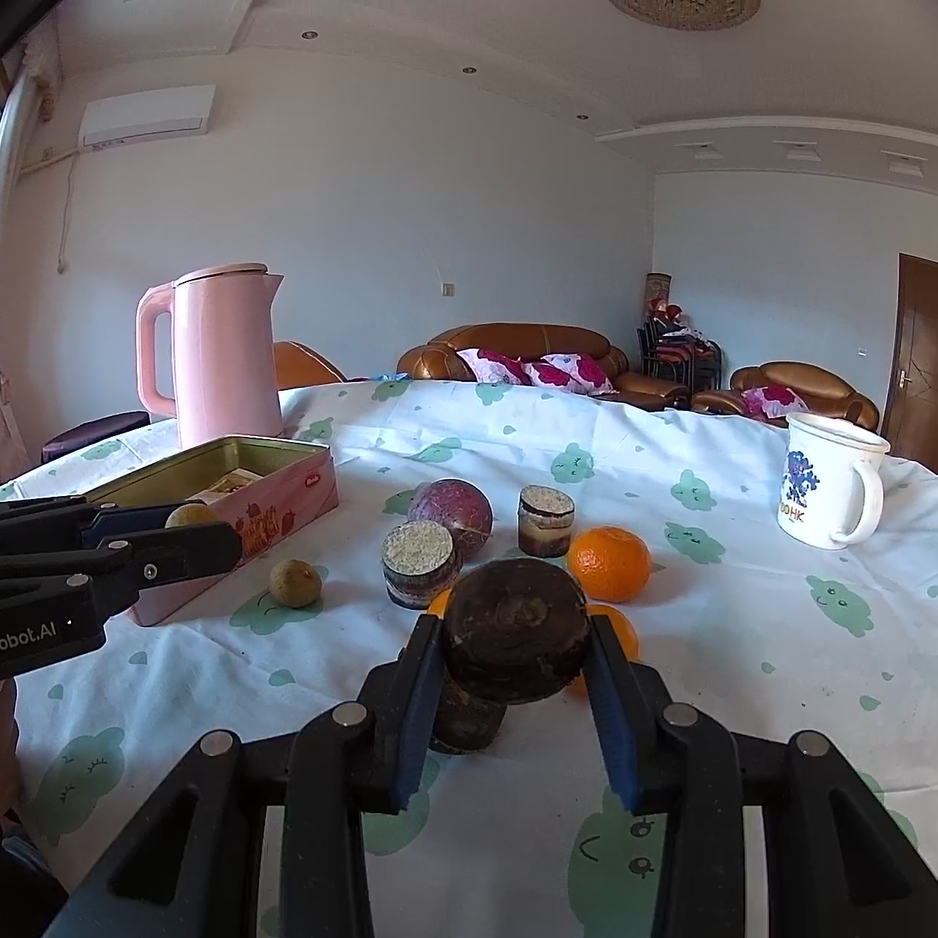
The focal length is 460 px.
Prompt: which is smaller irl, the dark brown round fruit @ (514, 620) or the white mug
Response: The dark brown round fruit

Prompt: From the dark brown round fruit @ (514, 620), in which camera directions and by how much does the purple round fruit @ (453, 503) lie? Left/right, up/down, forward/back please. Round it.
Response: 1 inch left, 1 inch up, 6 inches forward

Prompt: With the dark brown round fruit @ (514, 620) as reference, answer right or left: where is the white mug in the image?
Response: Right

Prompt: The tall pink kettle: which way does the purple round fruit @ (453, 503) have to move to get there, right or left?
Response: Left

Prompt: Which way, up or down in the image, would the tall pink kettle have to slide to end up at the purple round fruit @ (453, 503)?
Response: Down

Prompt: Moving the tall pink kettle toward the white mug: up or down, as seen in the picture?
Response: Down

